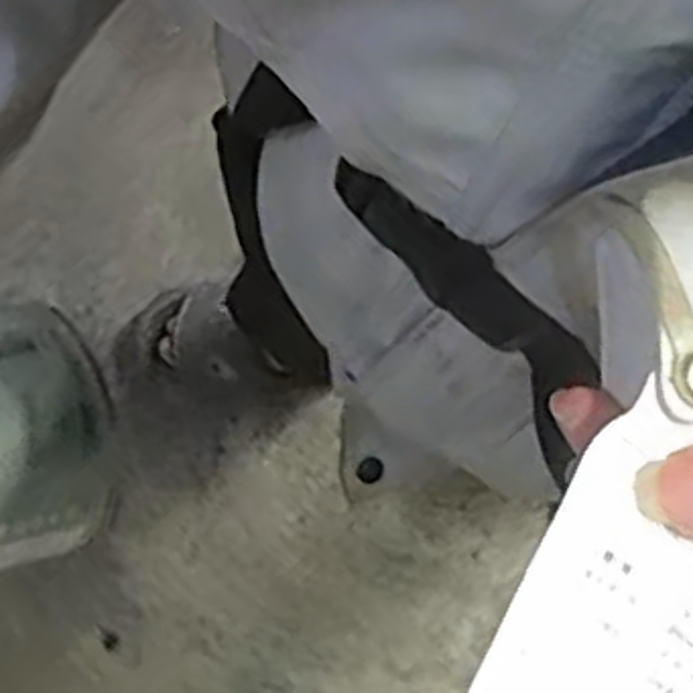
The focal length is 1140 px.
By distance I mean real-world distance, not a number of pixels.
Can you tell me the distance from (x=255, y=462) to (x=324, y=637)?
223 mm

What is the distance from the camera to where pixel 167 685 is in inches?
49.24

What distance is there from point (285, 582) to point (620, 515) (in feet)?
3.588

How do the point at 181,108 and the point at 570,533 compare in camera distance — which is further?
the point at 181,108

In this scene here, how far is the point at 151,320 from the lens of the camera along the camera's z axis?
1.353m

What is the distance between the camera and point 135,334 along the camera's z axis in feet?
4.434

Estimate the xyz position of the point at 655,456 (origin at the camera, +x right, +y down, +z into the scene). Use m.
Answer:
(0.064, 0.023, 0.232)

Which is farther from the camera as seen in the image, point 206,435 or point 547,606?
point 206,435

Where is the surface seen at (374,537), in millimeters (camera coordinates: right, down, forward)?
(33, 218, 1303)

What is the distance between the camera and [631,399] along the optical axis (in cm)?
23.0

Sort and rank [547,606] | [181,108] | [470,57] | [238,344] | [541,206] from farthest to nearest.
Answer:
1. [181,108]
2. [238,344]
3. [541,206]
4. [470,57]
5. [547,606]

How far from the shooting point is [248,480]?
1356 millimetres

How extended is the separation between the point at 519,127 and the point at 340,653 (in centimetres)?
108.7

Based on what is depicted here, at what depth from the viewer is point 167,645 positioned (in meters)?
1.280

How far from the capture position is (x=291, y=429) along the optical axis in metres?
1.370

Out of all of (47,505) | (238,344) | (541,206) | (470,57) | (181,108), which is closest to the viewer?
(470,57)

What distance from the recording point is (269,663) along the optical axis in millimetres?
1262

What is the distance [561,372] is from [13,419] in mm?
383

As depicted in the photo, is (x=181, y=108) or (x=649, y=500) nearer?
(x=649, y=500)

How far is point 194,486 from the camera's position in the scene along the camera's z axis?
136.2cm

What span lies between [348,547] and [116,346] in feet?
1.205

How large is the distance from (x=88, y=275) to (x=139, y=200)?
0.366 ft

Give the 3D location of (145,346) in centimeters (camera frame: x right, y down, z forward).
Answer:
(-23.2, 0.0, 134.9)
